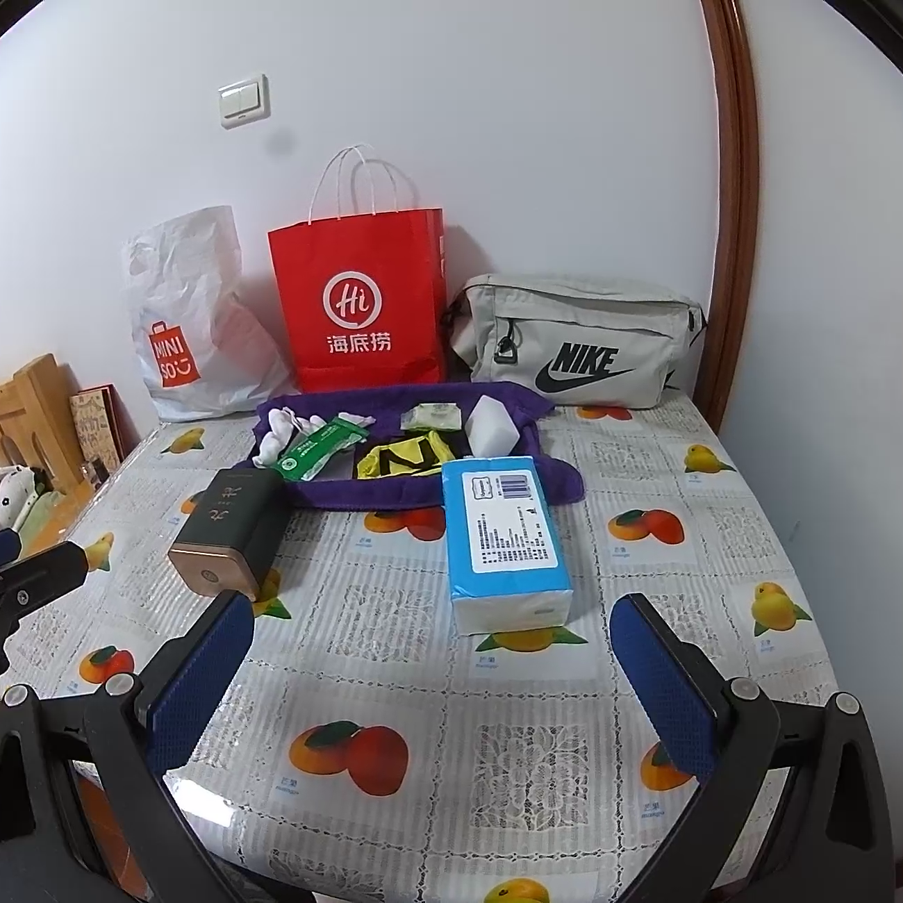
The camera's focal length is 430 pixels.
1. Does the green wipes pack at column 317, row 452 fall short of being as close to the camera as the blue tissue pack at column 504, row 535?
A) yes
B) no
A
2. Ranked by vertical place in the image, with rank 1 nearest the top edge, which of the grey Nike pouch or the blue tissue pack at column 504, row 535 has the higher-numbered rank?
A) the grey Nike pouch
B) the blue tissue pack
B
3. Which side edge, left or right, could the dark tin box at column 230, row 532 reach only after the longer sideways trip?
A) left
B) right
B
4. Would swinging the camera left bring the dark tin box at column 230, row 532 closer to the middle of the image?
A) yes
B) no
A
